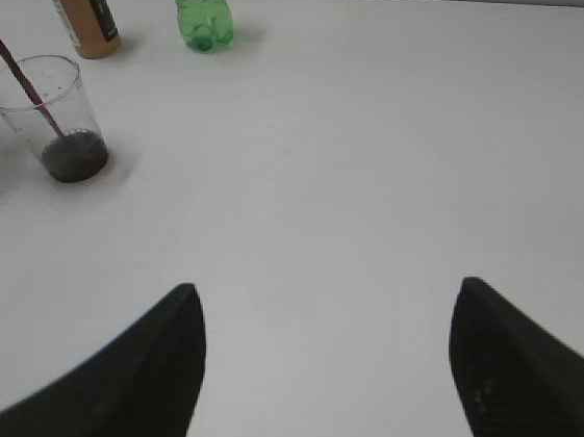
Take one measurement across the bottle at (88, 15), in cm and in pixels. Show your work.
Physical size ≈ 4.9 cm
Edges: (65, 26), (108, 6)
Size in pixels = √((108 − 65)² + (26 − 6)²) = 47 px
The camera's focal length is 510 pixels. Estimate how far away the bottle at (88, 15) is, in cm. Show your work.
Distance = focal length × physical size ÷ size in pixels = 510 × 4.9 ÷ 47 = 53.2 cm
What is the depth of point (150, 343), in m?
0.09
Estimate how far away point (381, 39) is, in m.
0.59
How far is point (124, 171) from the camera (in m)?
0.46
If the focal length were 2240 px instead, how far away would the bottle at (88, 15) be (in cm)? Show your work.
Distance = focal length × physical size ÷ size in pixels = 2240 × 4.9 ÷ 47 = 233.5 cm
